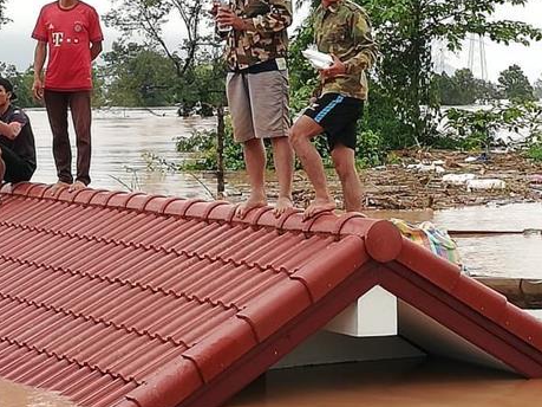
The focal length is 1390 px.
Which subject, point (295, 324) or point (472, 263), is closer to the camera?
point (295, 324)

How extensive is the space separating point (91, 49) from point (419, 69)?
17.8 meters

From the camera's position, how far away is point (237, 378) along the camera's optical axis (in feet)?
22.8

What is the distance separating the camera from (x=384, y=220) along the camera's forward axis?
7017 mm

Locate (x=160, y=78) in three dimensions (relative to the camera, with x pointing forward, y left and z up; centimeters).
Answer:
(5309, 427, 479)

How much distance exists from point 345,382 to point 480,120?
21.5 m

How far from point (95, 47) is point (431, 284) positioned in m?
5.18

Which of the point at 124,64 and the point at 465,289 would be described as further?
the point at 124,64

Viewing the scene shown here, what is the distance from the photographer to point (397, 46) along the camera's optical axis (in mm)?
28395

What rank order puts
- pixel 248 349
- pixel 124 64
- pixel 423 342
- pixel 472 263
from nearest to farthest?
1. pixel 248 349
2. pixel 423 342
3. pixel 472 263
4. pixel 124 64

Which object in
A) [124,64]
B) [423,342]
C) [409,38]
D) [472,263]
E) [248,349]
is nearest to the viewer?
[248,349]

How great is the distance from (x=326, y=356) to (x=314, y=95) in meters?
1.58

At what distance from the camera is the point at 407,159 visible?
26380mm

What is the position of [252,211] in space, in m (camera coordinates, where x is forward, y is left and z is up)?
(8.17, 0.11, -0.04)

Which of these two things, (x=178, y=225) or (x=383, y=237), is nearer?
(x=383, y=237)

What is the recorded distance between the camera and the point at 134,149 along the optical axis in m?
36.5

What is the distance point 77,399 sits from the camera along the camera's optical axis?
7116 millimetres

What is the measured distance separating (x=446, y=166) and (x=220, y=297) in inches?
699

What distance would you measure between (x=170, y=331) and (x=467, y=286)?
1.57 m

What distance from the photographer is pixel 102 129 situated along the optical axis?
175ft

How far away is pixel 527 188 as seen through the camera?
823 inches

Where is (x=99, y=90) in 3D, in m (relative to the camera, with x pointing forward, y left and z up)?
(55.92, 6.95, 4.57)

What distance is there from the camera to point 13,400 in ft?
23.8
